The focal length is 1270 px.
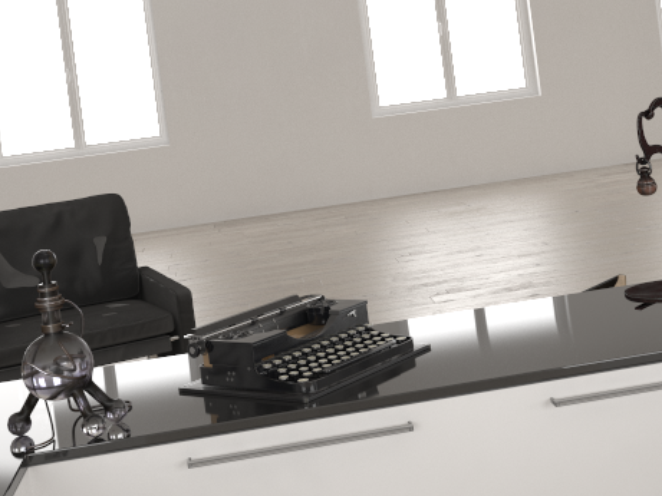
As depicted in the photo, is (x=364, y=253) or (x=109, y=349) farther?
(x=364, y=253)

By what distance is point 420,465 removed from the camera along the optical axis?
2198 mm

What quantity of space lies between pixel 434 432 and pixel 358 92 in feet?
35.5

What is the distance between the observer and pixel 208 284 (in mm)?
9129

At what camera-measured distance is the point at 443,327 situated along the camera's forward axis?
2.63 metres

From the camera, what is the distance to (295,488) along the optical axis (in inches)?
86.1

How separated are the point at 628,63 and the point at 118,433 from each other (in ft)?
38.0

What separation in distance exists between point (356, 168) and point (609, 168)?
259 centimetres

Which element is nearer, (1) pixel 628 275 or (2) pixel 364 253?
(1) pixel 628 275

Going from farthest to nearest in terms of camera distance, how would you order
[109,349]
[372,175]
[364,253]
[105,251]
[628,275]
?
1. [372,175]
2. [364,253]
3. [628,275]
4. [105,251]
5. [109,349]

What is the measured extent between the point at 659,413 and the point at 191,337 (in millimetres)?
842

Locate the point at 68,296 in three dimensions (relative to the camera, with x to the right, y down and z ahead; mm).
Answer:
(-1183, 207, 5906)

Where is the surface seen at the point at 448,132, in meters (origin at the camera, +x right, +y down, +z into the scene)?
(1.21, -1.18, 12.98)

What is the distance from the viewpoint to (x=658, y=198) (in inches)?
405

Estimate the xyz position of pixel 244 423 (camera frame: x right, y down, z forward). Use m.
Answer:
(-0.14, 0.28, 2.17)

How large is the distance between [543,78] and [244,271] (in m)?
4.89

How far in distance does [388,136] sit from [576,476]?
35.5 ft

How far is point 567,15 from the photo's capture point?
12.9 m

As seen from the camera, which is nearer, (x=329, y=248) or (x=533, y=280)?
(x=533, y=280)

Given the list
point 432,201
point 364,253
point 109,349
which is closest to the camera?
point 109,349

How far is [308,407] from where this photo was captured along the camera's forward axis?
2175 millimetres

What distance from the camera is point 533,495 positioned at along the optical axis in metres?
2.22

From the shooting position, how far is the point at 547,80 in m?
13.0
